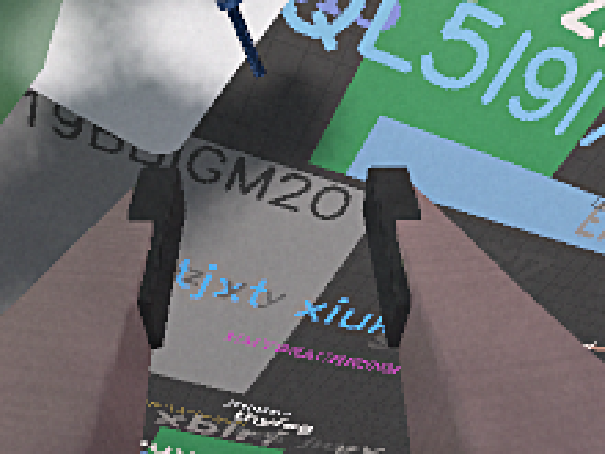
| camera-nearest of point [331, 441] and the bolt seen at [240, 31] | bolt seen at [240, 31] |
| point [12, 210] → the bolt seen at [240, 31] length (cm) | 13 |
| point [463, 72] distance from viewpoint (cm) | 16 |
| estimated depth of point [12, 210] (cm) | 21 |
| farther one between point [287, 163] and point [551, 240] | point [551, 240] |
